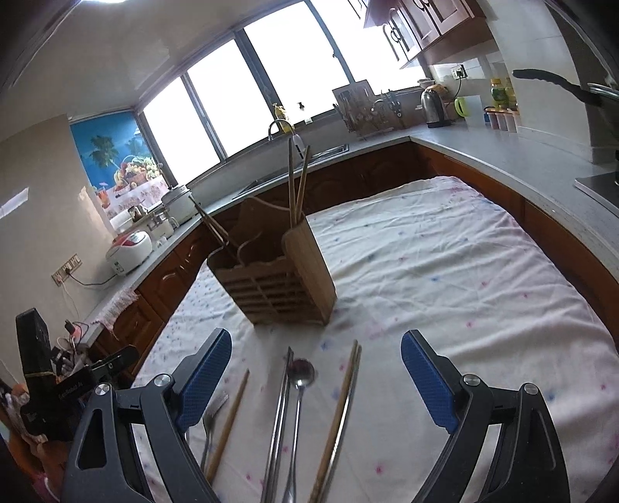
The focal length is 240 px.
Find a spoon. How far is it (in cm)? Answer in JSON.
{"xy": [301, 372], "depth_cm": 25.5}
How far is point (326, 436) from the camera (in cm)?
18.9
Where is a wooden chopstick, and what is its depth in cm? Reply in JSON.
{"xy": [218, 456], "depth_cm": 19.6}
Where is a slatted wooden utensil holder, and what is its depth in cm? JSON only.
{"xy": [276, 276], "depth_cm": 29.3}
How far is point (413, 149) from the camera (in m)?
1.082
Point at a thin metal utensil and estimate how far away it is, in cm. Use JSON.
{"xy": [218, 402], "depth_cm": 26.8}
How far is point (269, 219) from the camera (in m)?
0.321
